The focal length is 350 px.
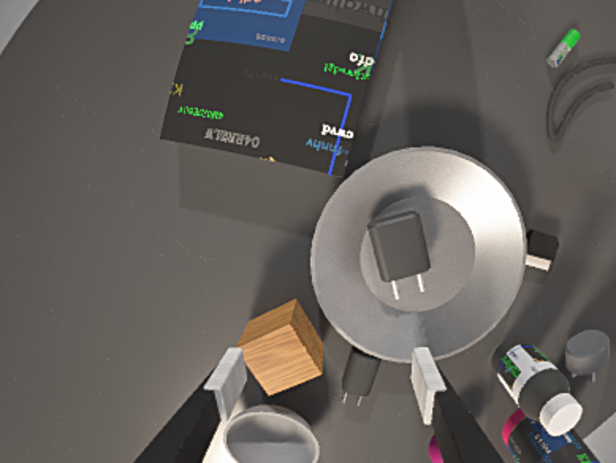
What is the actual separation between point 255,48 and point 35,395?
17.88 inches

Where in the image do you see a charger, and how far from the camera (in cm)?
(399, 248), 22.8 cm

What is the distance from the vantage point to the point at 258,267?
0.26m

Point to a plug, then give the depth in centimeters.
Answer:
(540, 249), 23.2 centimeters

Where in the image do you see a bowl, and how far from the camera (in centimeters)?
[271,441], 29.1 centimeters

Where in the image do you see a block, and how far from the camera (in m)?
(282, 348), 0.226 m

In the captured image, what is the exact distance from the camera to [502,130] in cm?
22.9

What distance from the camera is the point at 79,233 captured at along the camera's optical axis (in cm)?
26.9

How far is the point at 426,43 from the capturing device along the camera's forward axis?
0.22 meters

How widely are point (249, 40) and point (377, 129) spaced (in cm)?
10.8

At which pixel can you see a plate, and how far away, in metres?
(458, 248), 0.244 metres

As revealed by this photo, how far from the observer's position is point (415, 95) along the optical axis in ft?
0.76

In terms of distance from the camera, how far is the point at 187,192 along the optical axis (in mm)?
256

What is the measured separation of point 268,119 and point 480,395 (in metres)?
0.29

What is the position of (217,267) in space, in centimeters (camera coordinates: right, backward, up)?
(-7.0, -26.5, -2.6)

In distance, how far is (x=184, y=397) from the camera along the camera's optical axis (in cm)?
29.2

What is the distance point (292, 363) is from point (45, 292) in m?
0.27

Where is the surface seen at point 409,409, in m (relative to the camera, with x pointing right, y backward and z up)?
(0.088, -0.279, -0.161)

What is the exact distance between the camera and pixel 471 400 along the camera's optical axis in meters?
0.27

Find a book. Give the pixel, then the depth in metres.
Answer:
(285,40), 0.206 metres
